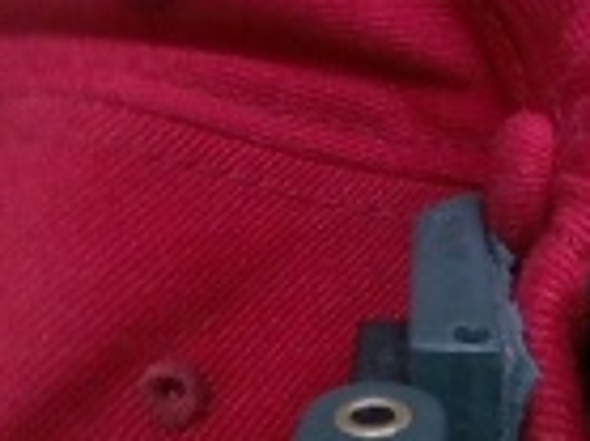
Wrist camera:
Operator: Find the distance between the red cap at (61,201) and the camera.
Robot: 12.9 cm
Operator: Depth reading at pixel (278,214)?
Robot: 13.8 cm
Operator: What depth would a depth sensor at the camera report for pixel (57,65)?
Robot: 14.2 cm
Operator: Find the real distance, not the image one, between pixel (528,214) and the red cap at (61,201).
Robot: 6.3 cm
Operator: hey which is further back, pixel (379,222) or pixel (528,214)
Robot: pixel (379,222)
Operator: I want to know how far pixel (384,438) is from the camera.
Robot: 7.0 cm
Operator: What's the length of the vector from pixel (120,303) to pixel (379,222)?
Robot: 4.1 cm
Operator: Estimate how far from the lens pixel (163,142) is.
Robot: 13.7 cm
